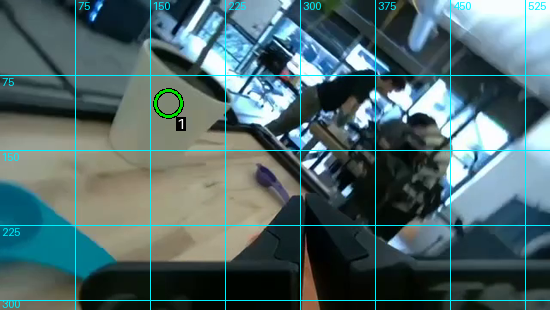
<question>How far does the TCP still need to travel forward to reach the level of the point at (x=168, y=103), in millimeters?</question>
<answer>Approximately 240 mm.</answer>
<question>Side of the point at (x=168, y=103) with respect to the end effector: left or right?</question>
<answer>Left.</answer>
